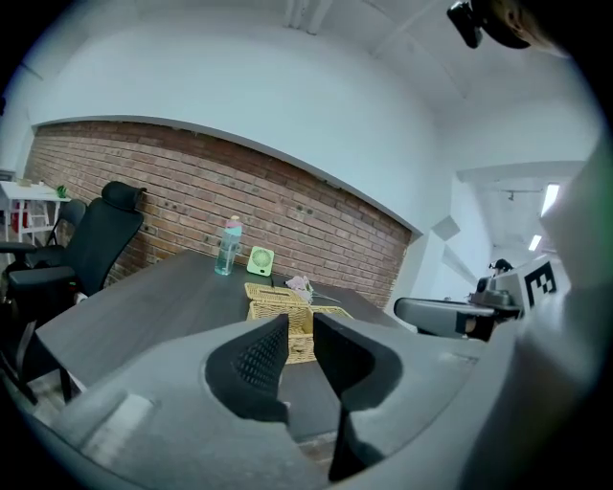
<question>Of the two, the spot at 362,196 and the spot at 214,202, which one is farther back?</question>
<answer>The spot at 362,196.</answer>
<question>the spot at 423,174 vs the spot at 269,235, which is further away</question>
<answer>Probably the spot at 423,174.</answer>
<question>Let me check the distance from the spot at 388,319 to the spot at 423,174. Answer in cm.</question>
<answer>It's about 130.7 cm.</answer>
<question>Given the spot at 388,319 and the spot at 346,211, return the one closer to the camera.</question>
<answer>The spot at 388,319 is nearer.</answer>
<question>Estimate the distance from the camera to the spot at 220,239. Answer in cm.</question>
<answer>Its depth is about 78.9 cm.</answer>
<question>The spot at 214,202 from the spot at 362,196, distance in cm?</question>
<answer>Straight line: 94.5 cm.</answer>
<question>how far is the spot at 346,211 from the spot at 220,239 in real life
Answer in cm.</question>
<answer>My estimate is 85.2 cm.</answer>
